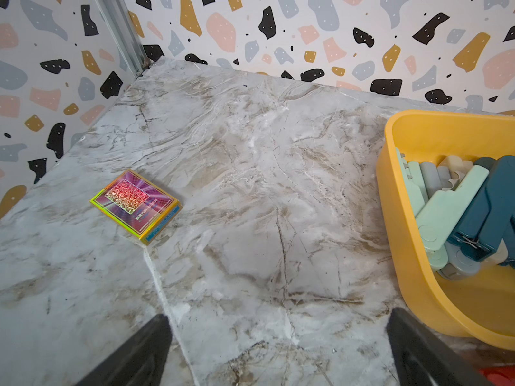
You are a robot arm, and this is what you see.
**How should I move, left or right, to get my gripper in line with the shallow yellow plastic storage box at column 498, row 306?**
right

**If the gripper moves 20 centimeters in the direction it points, is it still short of the shallow yellow plastic storage box at column 498, row 306, or not? Write 1 for yes and 0 for no.**
0

